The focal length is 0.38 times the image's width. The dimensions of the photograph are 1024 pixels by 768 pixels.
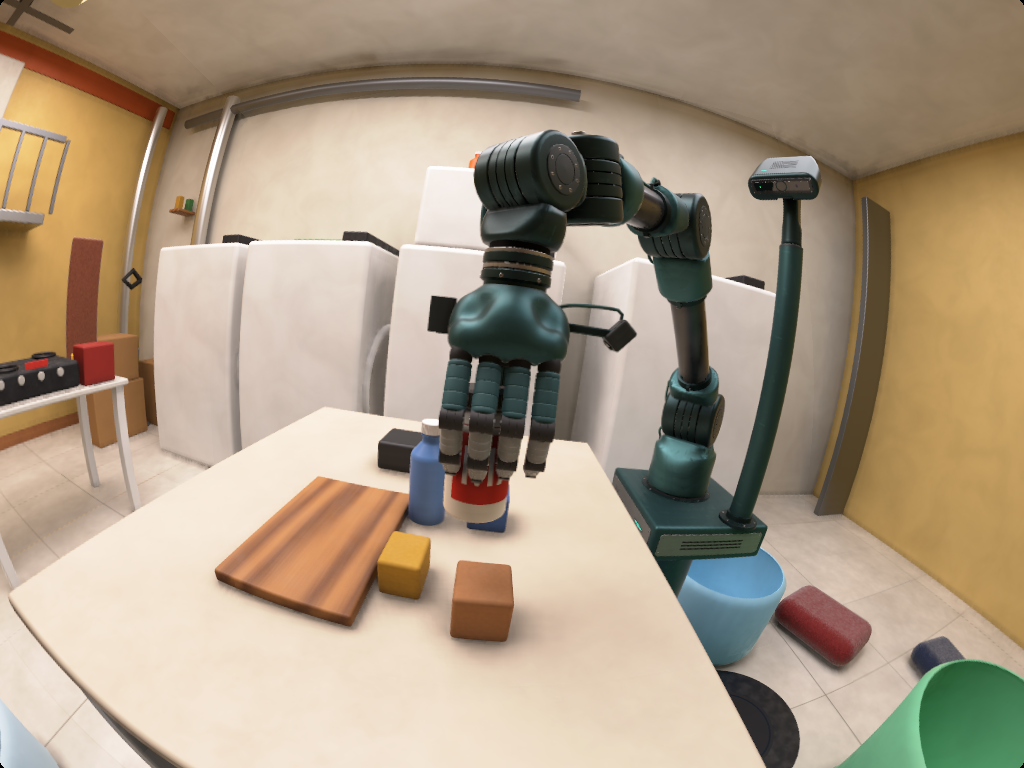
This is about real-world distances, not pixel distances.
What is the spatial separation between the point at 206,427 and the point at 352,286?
1413 millimetres

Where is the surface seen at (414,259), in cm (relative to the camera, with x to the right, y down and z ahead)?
(-47.0, -60.0, 174.6)

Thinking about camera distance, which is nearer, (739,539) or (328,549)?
(328,549)

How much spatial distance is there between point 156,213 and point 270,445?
3841 millimetres

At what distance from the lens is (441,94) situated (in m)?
2.266

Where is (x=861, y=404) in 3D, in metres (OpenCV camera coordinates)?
(2.825, 0.166, 2.193)

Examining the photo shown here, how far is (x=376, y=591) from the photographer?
0.381 metres

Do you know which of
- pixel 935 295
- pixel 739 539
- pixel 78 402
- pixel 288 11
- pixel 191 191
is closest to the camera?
pixel 739 539

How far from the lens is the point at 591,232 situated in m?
2.458

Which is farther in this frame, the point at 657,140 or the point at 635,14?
the point at 657,140

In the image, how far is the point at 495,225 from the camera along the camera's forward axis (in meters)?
0.296

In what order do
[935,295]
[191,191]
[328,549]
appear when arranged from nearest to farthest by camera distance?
[328,549] < [935,295] < [191,191]

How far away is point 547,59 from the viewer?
2.075 meters

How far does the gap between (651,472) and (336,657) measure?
755mm

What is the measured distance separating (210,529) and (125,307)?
368.2 centimetres

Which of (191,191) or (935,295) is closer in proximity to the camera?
(935,295)

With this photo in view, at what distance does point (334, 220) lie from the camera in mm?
2430

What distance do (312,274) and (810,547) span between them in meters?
3.487

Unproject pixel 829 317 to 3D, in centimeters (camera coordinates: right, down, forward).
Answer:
(279.5, -58.5, 253.7)

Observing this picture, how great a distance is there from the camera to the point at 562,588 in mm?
439

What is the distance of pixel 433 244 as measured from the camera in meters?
1.800

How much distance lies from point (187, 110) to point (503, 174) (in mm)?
4589

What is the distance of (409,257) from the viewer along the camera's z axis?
5.722ft
